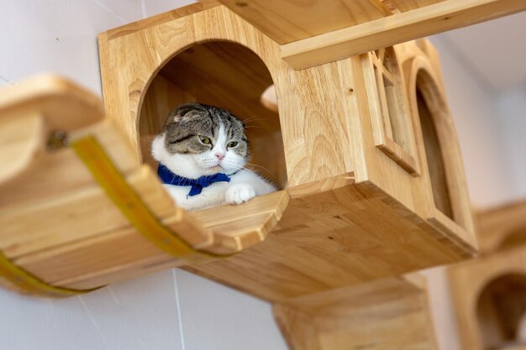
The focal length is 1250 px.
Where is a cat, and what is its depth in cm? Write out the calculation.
Pixel: (206, 159)
Endpoints: (168, 115), (244, 201)
Apparent span = √((244 − 168)² + (201 − 115)²) = 115 px
Actual span ≈ 17.2 cm
Distance = focal length × actual span ÷ apparent span = 1250 × 17.2 ÷ 115 = 187.0 cm
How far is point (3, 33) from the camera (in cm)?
169.0
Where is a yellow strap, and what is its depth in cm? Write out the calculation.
Pixel: (131, 201)
Endpoints: (74, 141), (190, 260)
Apparent span = √((190 − 74)² + (260 − 141)²) = 166 px
Actual span ≈ 18.2 cm
Distance = focal length × actual span ÷ apparent span = 1250 × 18.2 ÷ 166 = 137.0 cm
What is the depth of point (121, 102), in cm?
183.9
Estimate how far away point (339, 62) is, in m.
1.724
